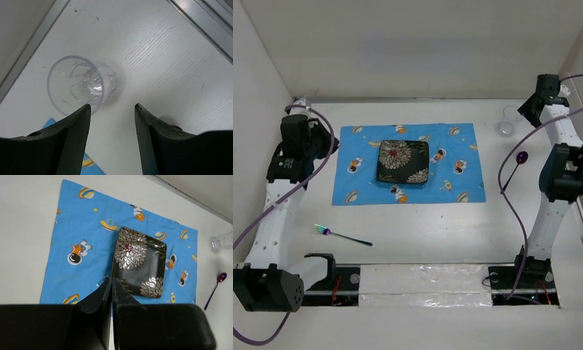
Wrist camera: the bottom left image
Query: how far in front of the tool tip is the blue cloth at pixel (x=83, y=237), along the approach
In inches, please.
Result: It's 8.8 in.
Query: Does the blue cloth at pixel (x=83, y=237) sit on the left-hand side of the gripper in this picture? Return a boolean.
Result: true
